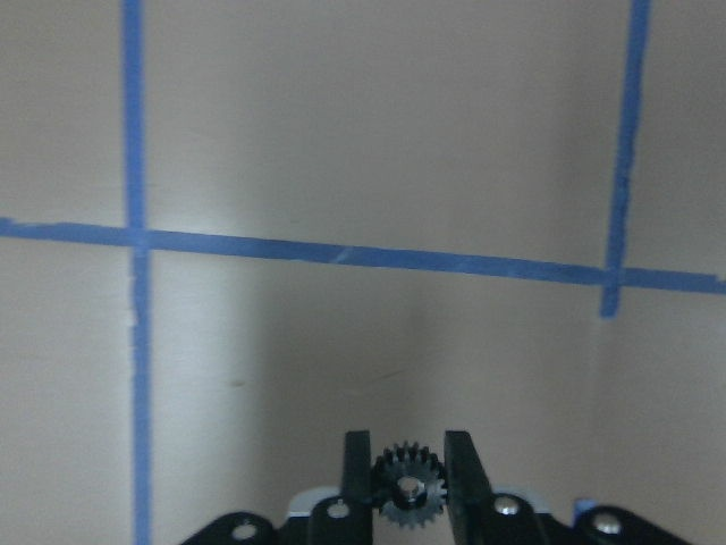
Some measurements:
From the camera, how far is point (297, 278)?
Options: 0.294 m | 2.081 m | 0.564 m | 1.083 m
0.294 m
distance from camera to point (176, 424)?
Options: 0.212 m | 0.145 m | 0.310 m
0.310 m
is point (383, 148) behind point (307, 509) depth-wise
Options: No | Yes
Yes
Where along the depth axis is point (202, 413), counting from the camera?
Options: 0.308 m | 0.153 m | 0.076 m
0.308 m
